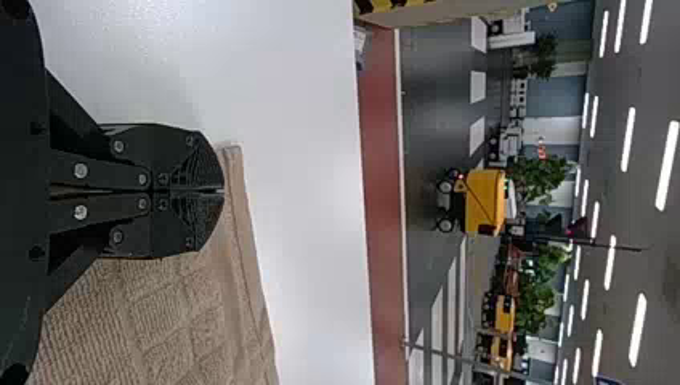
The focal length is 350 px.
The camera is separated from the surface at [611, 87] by 8.48 metres.
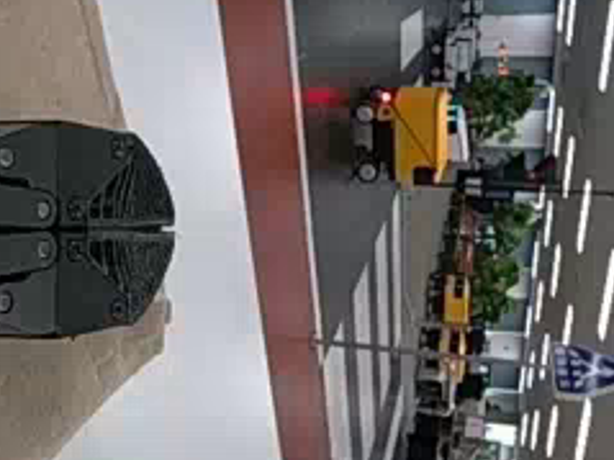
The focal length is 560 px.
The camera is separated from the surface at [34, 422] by 0.38 metres.
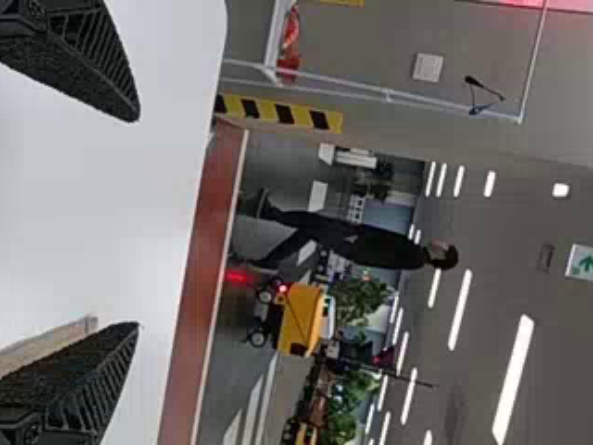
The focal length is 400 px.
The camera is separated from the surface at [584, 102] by 1.80 metres.
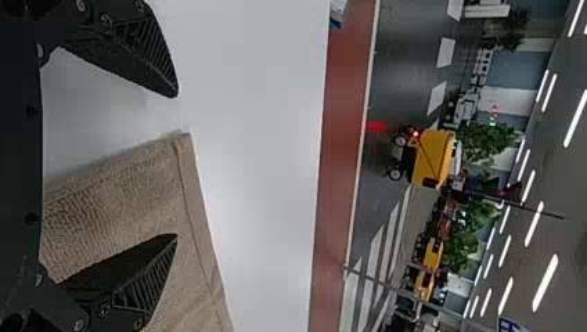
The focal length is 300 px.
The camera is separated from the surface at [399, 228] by 6.20 metres.
